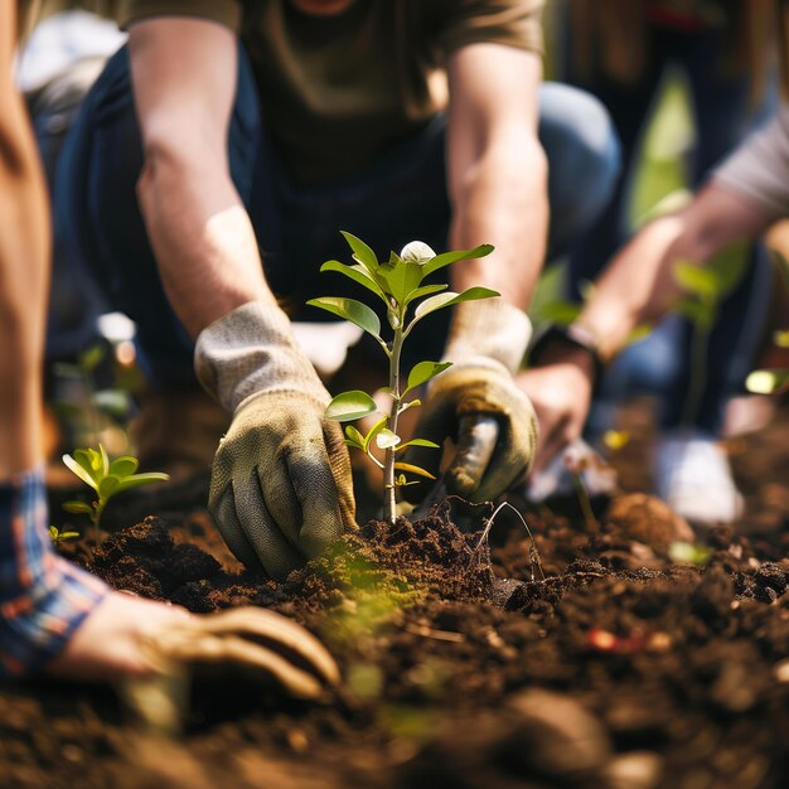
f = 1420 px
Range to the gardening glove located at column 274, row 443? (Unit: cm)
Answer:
Looks like 111.7 cm.
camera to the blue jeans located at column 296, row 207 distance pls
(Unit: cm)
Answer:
Somewhere near 160.2 cm.
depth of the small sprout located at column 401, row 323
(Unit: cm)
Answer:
Looks like 109.7 cm.
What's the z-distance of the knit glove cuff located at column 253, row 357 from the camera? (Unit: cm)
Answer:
117.7 cm, roughly.
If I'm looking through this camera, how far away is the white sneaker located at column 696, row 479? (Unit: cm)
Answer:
The depth is 160.2 cm.
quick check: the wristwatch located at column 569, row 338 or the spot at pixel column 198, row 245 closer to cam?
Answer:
The spot at pixel column 198, row 245, by the look of it.
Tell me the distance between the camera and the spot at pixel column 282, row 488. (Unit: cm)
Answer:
Close to 110.5 cm.
